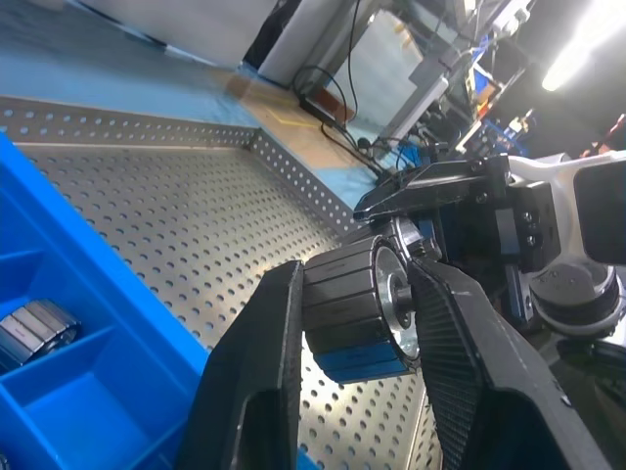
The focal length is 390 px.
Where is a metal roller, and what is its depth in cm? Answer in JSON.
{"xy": [357, 303], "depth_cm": 9.1}
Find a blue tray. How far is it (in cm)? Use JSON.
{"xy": [105, 401], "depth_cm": 18.5}
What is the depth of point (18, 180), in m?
0.192
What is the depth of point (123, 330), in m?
0.181
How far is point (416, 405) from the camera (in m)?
0.346
